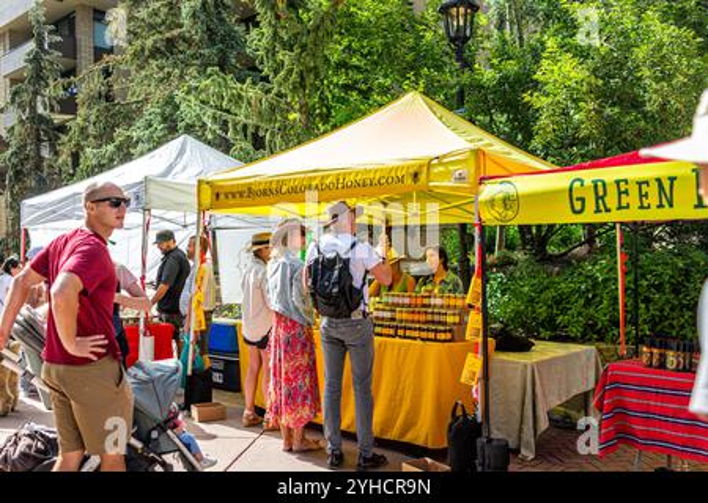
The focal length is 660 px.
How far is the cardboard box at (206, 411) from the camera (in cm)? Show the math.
Edge pixels: (191, 414), (226, 411)
Physical size ~ 35.5 cm
Size in the image = sqrt((226 - 191)**2 + (414 - 411)**2) = 35 px
Distance = focal length * physical size / size in the image = 660 * 35.5 / 35 = 669.4 cm
